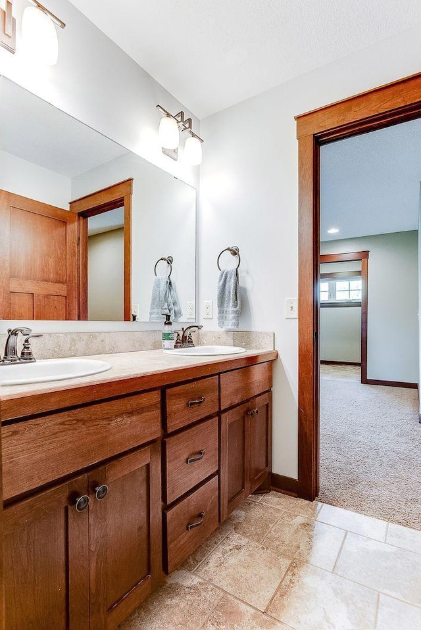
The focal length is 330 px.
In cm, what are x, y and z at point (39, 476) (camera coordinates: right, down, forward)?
(-40, 38, 78)

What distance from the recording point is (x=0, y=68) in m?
1.25

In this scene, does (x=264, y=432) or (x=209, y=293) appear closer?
(x=264, y=432)

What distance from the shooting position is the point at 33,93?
1361 millimetres

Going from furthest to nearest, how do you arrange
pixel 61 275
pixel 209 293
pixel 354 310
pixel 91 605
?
pixel 354 310 > pixel 209 293 > pixel 61 275 > pixel 91 605

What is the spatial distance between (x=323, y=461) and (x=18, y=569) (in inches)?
80.2

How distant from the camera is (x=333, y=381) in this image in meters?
5.43

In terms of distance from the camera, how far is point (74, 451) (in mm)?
857

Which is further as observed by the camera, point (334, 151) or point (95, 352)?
point (334, 151)

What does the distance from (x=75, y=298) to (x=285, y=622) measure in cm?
146

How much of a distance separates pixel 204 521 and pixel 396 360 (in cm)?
464

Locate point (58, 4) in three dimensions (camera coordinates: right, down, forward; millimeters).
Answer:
(-657, -1347, 1446)

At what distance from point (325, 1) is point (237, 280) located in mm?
1362

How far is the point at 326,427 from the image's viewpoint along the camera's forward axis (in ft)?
10.2

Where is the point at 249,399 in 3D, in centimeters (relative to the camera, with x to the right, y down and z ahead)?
(20, 43, 170)

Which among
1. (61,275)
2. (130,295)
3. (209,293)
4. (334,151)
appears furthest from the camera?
(334,151)

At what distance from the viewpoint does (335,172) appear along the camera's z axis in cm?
319

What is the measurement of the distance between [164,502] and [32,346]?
801mm

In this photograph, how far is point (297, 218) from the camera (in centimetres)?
189

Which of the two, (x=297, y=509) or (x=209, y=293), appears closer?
(x=297, y=509)

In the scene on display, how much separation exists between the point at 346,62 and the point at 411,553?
2374mm

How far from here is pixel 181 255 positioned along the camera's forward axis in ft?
7.19

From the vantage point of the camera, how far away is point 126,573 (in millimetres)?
999
